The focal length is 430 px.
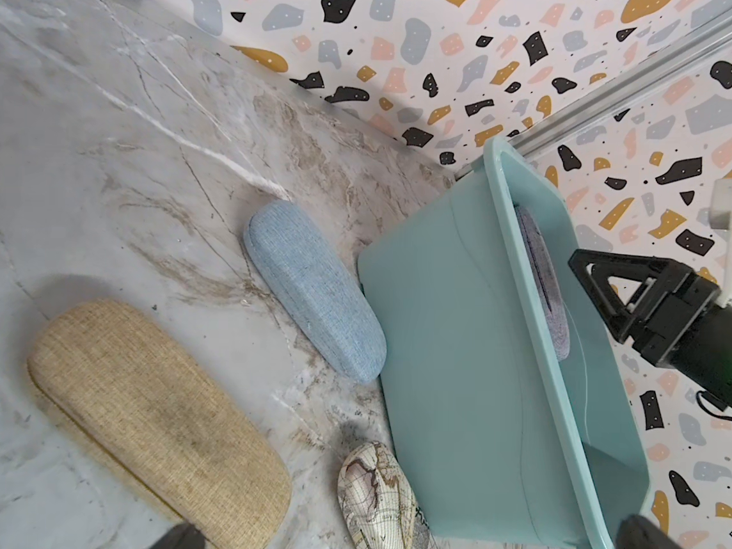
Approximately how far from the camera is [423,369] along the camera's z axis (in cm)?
36.5

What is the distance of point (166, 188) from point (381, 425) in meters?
0.251

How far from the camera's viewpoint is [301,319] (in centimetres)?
34.4

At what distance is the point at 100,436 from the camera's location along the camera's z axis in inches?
8.27

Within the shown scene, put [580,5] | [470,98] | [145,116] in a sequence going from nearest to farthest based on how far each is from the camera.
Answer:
1. [145,116]
2. [580,5]
3. [470,98]

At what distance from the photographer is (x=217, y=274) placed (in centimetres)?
31.8

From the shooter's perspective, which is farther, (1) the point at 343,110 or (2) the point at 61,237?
(1) the point at 343,110

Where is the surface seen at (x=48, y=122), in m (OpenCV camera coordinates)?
(-0.180, -0.081, 0.271)

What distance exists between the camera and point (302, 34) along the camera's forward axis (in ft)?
1.464

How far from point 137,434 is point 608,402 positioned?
43.3cm

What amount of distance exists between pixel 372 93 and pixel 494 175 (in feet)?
0.913

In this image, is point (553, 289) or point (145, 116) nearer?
point (145, 116)

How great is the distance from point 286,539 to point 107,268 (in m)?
0.195

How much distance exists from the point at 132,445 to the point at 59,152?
0.164m

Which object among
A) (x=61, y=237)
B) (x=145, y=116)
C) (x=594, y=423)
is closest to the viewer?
(x=61, y=237)

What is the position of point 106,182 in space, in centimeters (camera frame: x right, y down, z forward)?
(-15.7, -5.2, 28.3)

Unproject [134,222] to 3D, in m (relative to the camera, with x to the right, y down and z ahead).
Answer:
(-0.143, -0.029, 0.287)

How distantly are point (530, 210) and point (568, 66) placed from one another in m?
0.225

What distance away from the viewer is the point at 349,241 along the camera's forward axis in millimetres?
447

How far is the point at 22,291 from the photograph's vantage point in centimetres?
23.3

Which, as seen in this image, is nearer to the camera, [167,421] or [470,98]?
[167,421]

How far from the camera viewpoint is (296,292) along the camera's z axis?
331 millimetres

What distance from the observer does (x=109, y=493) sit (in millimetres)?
227
